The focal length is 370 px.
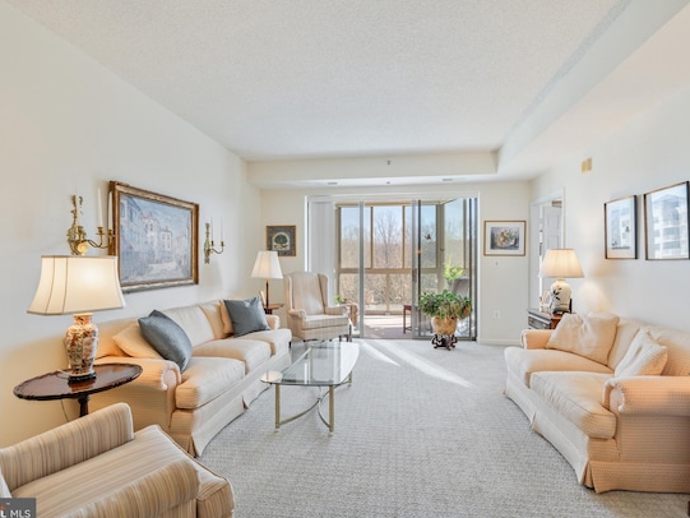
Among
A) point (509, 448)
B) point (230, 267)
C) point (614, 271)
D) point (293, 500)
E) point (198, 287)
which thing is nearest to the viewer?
point (293, 500)

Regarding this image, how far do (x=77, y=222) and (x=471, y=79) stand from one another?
10.1 ft

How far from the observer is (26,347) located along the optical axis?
7.55 feet

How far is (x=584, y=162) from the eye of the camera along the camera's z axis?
12.4 ft

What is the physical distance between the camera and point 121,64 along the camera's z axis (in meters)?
2.76

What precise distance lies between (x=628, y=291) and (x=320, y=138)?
11.2 feet

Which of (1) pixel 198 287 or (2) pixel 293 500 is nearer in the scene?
(2) pixel 293 500

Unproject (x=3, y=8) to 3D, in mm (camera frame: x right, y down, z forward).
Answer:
(-1896, -1395, 2112)

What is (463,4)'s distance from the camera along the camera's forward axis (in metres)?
2.00

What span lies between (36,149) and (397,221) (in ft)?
16.9

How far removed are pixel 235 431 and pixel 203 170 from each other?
286 centimetres

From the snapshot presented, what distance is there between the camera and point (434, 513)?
188 centimetres

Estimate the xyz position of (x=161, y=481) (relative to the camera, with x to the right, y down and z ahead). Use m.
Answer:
(-0.61, 0.74, 1.28)

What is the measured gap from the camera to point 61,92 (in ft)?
8.25

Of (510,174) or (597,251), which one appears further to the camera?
(510,174)

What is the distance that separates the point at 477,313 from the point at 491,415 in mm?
2761

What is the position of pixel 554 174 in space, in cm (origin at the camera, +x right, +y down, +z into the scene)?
(262, -106, 456)

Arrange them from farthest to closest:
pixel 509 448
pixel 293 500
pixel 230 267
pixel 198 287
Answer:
pixel 230 267, pixel 198 287, pixel 509 448, pixel 293 500

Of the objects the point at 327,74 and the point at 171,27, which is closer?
the point at 171,27

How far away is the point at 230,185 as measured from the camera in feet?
16.3

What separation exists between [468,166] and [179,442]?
4477mm

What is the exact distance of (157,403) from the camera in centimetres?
244

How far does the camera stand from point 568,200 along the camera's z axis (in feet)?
13.8
